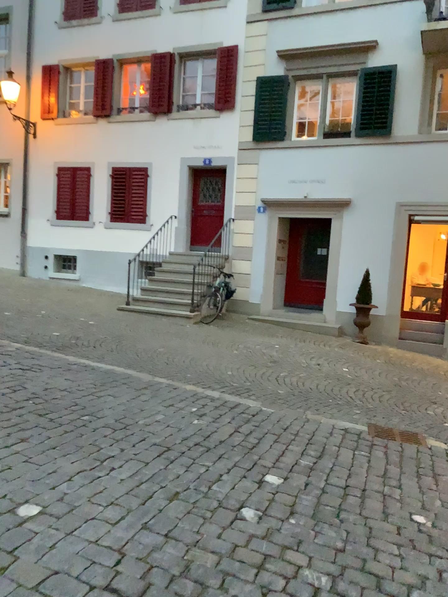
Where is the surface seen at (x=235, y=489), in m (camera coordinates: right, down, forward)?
(0.08, 1.24, 3.10)

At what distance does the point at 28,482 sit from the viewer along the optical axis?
2.79 m

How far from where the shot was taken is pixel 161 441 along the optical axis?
3.79 metres

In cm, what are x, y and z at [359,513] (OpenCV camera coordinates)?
(83, 135, 301)

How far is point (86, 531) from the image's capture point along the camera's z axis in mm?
2375

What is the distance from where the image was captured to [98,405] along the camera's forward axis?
4391 millimetres

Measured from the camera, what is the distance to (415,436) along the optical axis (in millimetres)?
4762

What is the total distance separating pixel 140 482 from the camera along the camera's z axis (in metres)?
3.00

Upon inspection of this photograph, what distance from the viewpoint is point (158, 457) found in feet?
11.3

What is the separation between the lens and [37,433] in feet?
11.6

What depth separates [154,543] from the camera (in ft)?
7.75

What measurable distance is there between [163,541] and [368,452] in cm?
239

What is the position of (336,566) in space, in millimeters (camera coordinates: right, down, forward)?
(548, 1335, 2404)

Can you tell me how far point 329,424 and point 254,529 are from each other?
243cm
